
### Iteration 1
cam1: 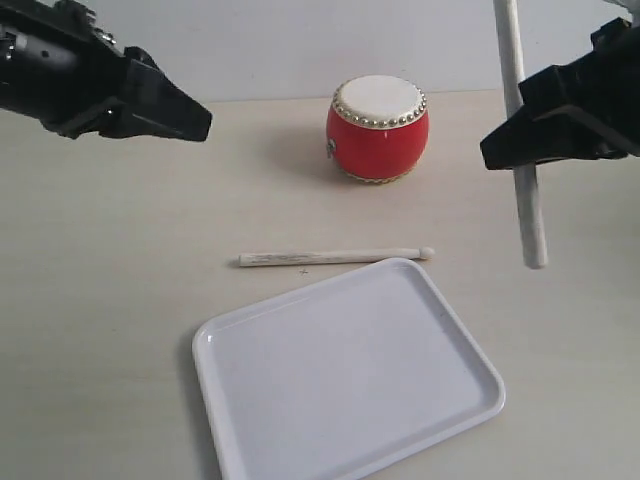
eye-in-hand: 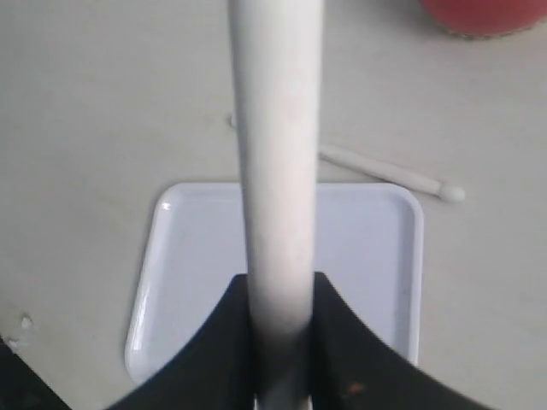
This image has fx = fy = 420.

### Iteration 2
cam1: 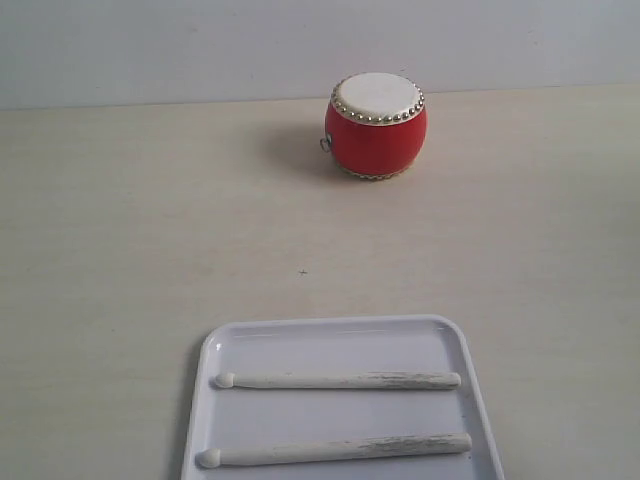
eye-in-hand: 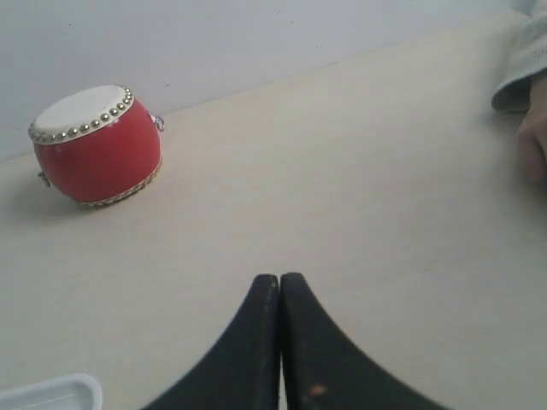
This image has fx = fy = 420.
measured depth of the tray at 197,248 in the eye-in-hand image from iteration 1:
410 mm
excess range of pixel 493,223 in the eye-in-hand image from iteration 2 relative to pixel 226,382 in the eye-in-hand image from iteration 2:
268 mm
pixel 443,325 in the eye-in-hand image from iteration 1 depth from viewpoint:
309 mm
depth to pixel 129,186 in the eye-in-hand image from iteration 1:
468 mm
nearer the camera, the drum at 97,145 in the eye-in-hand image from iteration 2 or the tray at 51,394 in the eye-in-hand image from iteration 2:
the tray
